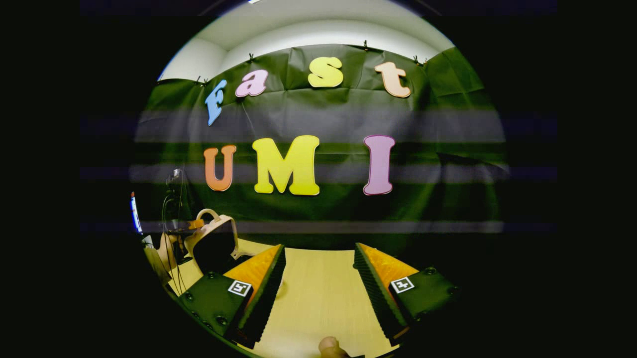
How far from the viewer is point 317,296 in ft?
1.752

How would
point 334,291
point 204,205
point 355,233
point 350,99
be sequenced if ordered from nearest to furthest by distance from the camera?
point 334,291 → point 350,99 → point 355,233 → point 204,205

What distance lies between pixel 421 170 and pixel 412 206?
0.222m

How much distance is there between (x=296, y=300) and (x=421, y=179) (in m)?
0.886

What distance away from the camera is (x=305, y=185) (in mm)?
787

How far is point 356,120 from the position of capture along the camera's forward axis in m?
0.698

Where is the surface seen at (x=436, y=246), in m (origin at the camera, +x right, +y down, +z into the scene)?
(0.805, 0.396, 0.808)

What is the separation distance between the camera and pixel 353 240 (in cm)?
84.0

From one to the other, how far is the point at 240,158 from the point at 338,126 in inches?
22.23

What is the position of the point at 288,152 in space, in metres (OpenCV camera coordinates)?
(-0.127, -0.229, 0.768)

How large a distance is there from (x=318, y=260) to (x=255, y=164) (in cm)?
66.9

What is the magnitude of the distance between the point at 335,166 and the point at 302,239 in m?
0.482

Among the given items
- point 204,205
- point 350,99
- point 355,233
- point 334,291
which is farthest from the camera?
point 204,205

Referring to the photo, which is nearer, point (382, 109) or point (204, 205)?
point (382, 109)

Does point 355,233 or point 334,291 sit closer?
point 334,291

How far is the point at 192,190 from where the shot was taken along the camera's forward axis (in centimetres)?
99.2

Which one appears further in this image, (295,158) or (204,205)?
(204,205)

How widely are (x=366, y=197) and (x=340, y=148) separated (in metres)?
0.295

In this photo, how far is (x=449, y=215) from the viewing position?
2.456 ft

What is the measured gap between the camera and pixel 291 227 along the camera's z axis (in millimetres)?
869

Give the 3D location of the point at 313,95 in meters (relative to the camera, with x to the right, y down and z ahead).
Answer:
(-0.009, -0.568, 0.694)

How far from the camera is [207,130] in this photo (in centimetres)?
86.2

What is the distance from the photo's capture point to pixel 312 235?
2.824 feet
